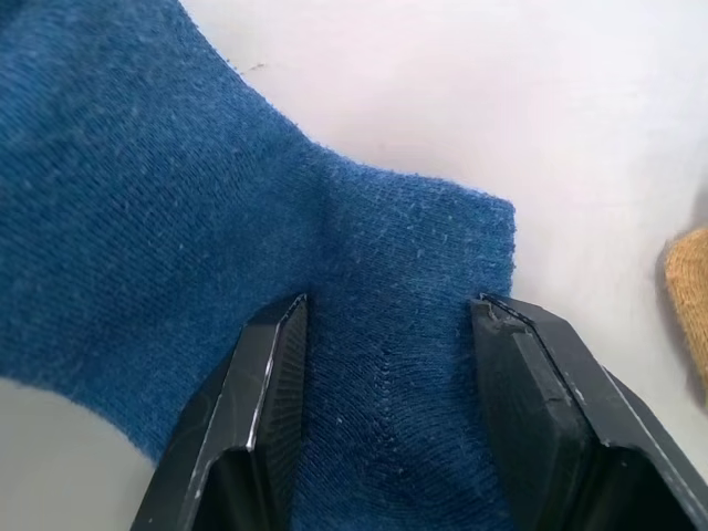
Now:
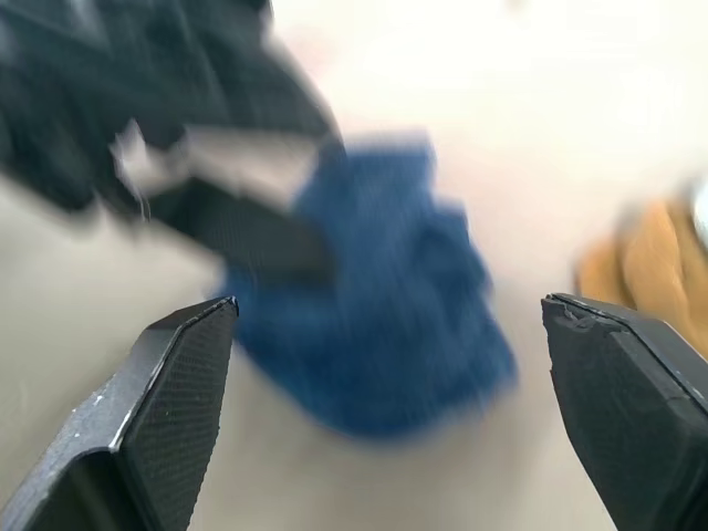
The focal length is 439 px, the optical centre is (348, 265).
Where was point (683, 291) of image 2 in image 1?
out of view
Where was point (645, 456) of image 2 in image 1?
on the gripper
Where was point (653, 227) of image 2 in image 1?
out of view
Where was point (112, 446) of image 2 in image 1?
on the gripper
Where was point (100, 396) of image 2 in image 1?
on the gripper
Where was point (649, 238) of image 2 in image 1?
out of view
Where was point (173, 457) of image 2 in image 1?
on the gripper
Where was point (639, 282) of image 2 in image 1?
out of view
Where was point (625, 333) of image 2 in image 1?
on the gripper
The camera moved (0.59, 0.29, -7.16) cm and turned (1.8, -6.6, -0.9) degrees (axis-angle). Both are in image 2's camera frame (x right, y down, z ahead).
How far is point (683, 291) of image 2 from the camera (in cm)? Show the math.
In image 1: out of view, so can't triangulate
Depth by eye: about 16.6 cm
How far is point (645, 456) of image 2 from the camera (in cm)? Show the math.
In image 1: it moves with the camera, so can't triangulate
Depth by eye: about 6.3 cm
